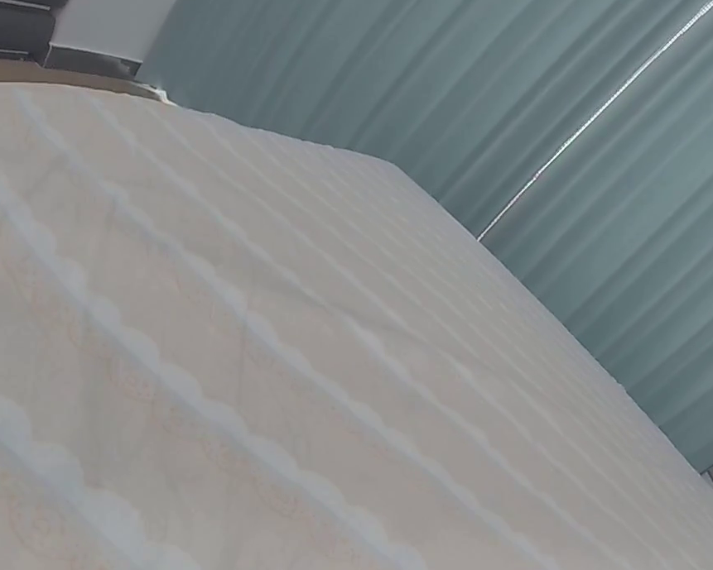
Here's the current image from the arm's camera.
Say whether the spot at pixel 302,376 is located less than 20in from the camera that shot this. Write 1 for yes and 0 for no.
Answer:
1
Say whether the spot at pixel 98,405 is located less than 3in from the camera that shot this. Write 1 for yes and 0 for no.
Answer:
0
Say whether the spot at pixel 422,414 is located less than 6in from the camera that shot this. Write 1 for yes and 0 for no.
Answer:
0
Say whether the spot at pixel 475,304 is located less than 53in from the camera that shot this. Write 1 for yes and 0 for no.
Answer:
1
